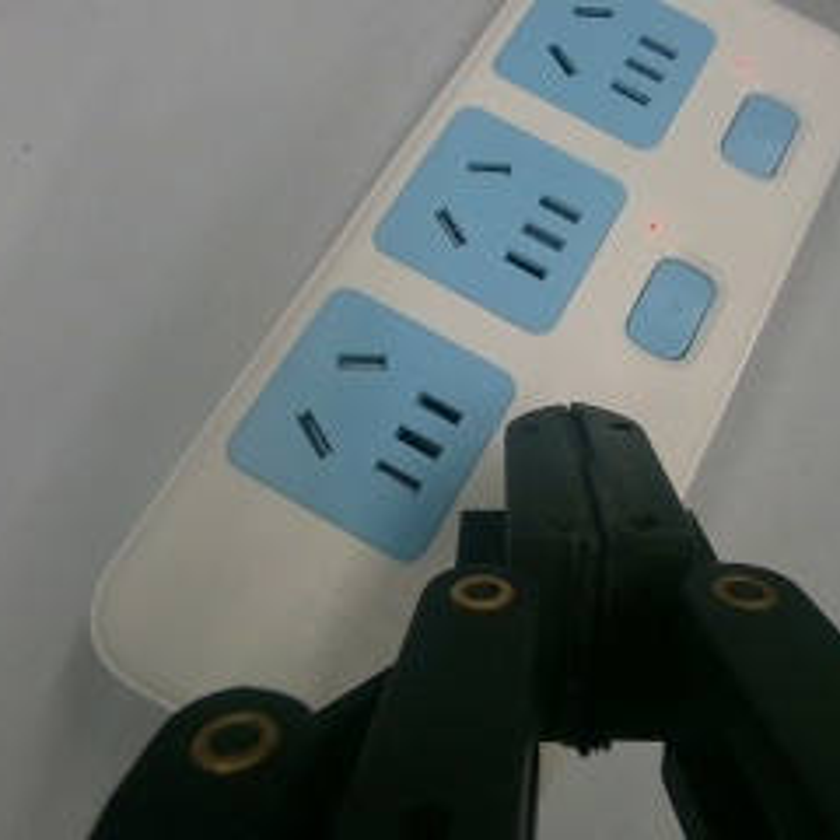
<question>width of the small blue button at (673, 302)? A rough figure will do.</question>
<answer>Around 1 centimetre</answer>
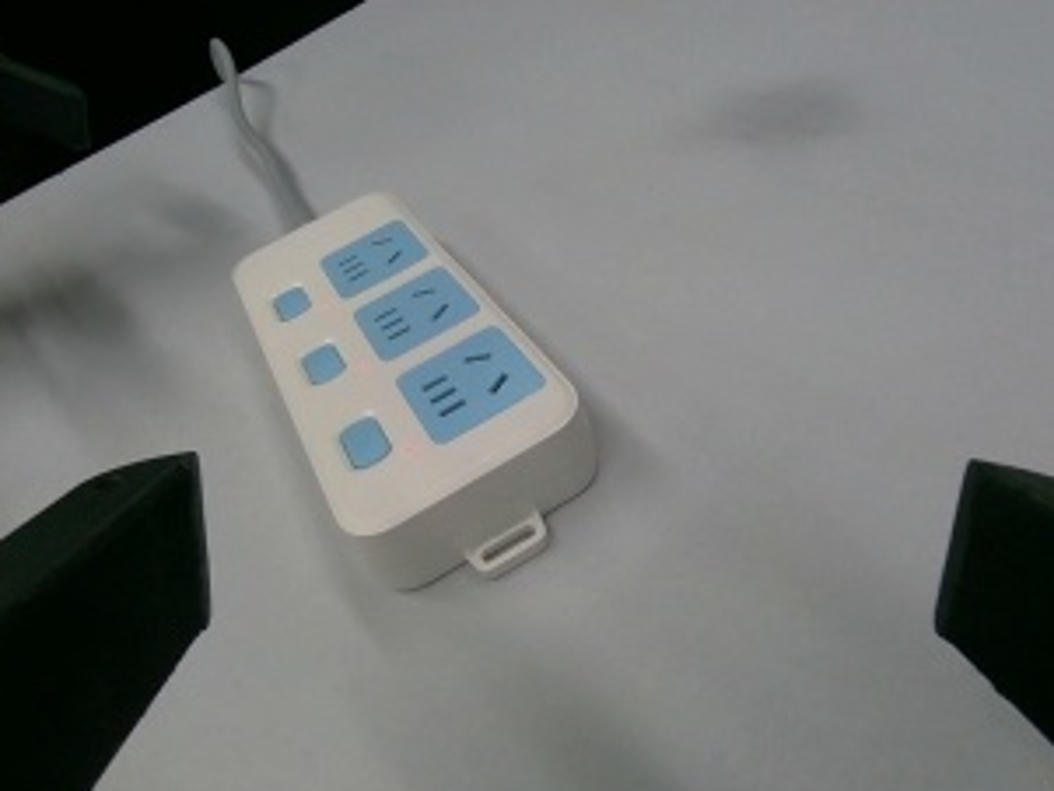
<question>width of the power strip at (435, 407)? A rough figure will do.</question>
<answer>Around 7 centimetres</answer>
